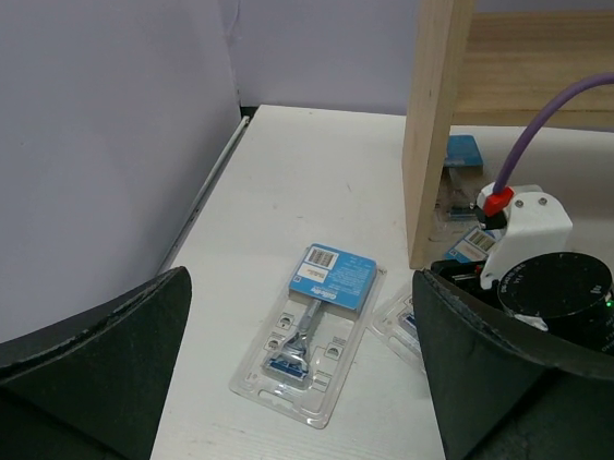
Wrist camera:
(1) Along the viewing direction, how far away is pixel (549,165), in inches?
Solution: 23.7 in.
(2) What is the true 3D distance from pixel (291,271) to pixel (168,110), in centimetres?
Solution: 26.7 cm.
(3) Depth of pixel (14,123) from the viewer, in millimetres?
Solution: 346 mm.
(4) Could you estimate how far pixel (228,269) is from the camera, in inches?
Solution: 20.6 in.
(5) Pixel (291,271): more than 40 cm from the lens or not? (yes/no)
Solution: Yes.
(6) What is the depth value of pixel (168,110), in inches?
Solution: 22.1 in.
